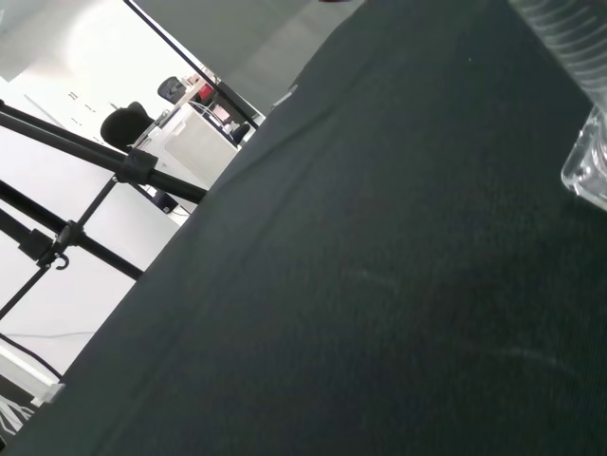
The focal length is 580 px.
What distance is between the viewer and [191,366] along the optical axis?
30.1cm

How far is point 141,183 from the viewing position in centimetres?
67.8

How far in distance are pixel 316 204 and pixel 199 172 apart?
2392 millimetres

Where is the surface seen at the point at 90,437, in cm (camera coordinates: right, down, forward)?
(-12.6, 12.2, 34.1)

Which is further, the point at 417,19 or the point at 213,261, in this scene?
the point at 417,19

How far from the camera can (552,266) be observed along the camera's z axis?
15.3 centimetres

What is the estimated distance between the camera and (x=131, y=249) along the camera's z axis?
237.7 centimetres

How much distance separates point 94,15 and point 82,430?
8.41 m

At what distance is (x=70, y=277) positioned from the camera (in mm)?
2139

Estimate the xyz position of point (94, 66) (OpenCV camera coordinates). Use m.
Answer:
(-2.908, -2.226, 8.028)

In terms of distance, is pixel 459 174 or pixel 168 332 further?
pixel 168 332

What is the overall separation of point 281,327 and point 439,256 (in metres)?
0.09

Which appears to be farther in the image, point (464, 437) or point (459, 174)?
point (459, 174)

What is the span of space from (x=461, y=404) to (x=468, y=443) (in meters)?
0.01

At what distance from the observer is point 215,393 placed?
0.25 m

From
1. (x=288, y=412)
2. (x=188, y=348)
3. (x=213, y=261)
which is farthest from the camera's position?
(x=213, y=261)

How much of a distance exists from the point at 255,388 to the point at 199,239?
11.43 inches

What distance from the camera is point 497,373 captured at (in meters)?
0.14

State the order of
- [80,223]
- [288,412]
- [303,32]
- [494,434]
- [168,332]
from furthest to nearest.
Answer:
[303,32] > [80,223] > [168,332] > [288,412] > [494,434]

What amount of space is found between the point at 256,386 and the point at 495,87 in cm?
16.7

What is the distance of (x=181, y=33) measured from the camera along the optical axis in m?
2.32

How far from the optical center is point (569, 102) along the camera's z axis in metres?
0.20

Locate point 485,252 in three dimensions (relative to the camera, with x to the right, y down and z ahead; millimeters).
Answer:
(55, 7, 179)
